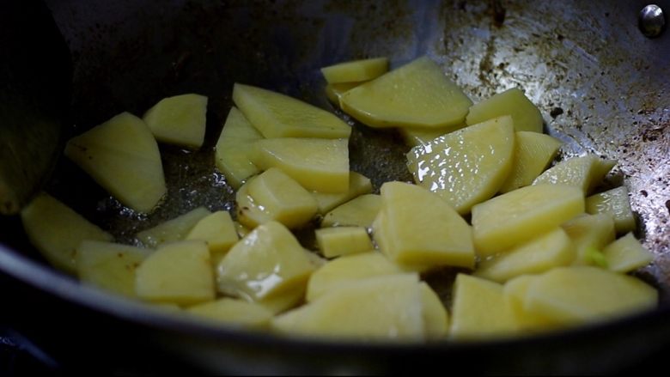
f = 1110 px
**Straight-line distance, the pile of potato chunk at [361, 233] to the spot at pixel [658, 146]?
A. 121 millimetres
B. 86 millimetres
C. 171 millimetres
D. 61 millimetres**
A. 121 millimetres

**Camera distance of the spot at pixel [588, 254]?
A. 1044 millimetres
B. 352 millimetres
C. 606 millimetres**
B. 352 millimetres

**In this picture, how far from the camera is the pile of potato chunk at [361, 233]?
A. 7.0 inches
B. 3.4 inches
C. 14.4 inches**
C. 14.4 inches

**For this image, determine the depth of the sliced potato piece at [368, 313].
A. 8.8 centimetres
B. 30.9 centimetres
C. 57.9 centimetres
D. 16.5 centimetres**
B. 30.9 centimetres

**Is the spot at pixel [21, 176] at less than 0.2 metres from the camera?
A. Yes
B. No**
B. No

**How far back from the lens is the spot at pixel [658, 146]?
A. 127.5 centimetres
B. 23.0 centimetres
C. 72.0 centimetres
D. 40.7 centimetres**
D. 40.7 centimetres

